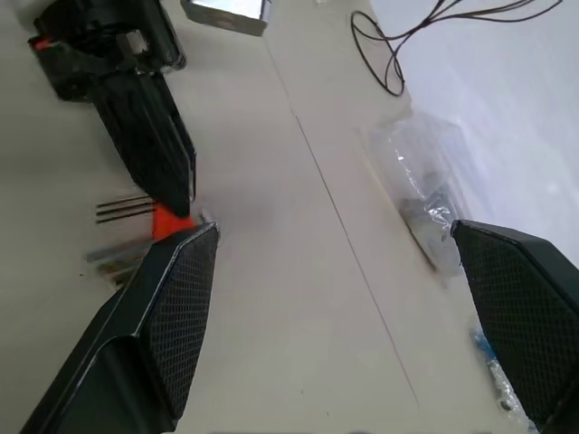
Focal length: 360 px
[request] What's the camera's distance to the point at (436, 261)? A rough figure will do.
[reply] ~47 centimetres
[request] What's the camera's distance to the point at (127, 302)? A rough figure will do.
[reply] ~6 centimetres
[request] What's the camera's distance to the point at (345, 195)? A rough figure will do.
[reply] ~40 centimetres
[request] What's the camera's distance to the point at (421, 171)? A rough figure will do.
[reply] ~47 centimetres
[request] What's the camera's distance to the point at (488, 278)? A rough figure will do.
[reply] ~8 centimetres
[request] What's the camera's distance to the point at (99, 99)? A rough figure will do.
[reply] ~17 centimetres
